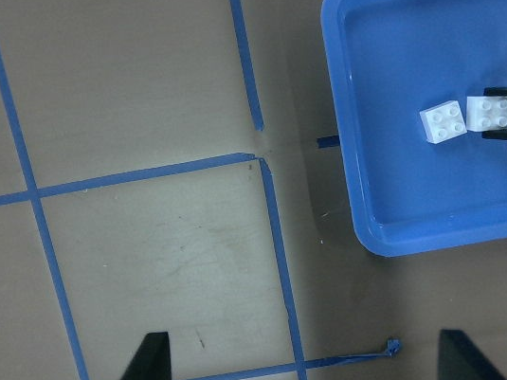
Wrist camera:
* **pre-approach gripper alignment for the large shallow blue plastic tray at pixel (423, 33):** 0.129 m right; 0.165 m up
* **sideways and up-down fingertip shift to the small white block at pixel (442, 119):** 0.145 m right; 0.083 m up
